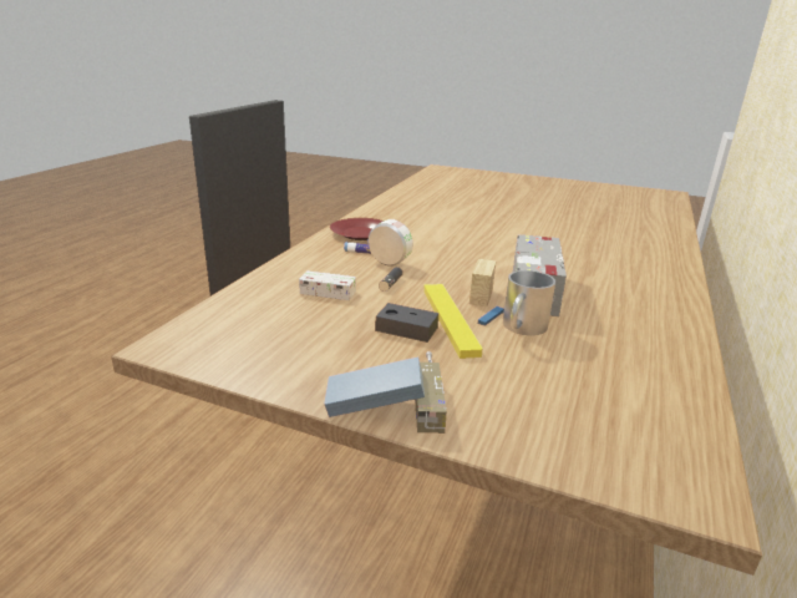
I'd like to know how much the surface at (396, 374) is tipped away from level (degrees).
roughly 16 deg
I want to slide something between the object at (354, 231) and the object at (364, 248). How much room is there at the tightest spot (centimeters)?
roughly 3.3 centimetres
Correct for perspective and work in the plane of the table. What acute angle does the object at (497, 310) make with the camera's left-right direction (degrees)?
roughly 53 deg
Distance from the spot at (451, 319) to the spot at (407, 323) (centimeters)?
roughly 7.9 centimetres
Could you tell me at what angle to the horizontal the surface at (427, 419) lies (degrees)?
roughly 90 deg
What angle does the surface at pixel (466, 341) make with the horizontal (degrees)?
roughly 0 deg
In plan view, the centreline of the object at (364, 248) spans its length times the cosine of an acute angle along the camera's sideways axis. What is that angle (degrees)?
roughly 11 deg
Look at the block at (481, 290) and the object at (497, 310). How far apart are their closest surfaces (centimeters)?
roughly 1.6 centimetres
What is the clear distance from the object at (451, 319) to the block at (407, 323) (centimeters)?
roughly 0.7 centimetres
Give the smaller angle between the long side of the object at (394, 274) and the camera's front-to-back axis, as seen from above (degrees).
roughly 19 deg
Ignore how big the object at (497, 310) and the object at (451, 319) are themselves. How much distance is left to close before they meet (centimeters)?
roughly 2.5 centimetres
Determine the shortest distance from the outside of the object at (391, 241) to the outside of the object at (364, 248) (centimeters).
roughly 1.4 centimetres
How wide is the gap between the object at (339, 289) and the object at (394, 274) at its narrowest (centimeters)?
roughly 3.9 centimetres
